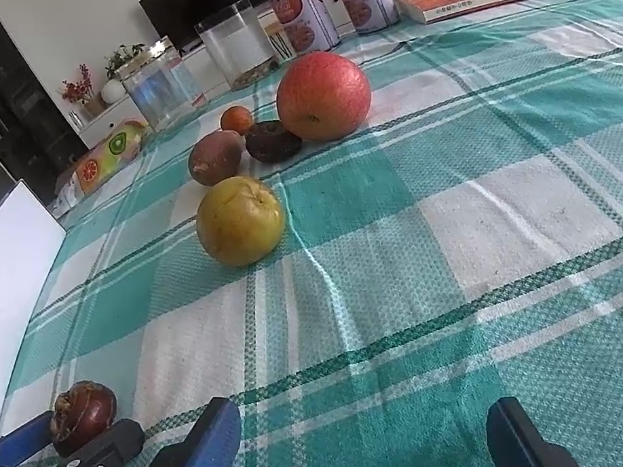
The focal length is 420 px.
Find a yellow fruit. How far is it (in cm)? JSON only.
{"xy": [239, 215], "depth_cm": 20.1}
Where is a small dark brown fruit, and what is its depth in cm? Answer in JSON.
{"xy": [85, 411], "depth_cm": 17.6}
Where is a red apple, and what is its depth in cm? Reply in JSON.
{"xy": [322, 98], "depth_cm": 25.5}
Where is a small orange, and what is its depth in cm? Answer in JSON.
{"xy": [236, 120], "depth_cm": 36.8}
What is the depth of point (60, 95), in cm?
221.2
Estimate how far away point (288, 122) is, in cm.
27.7
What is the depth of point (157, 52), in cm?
44.0
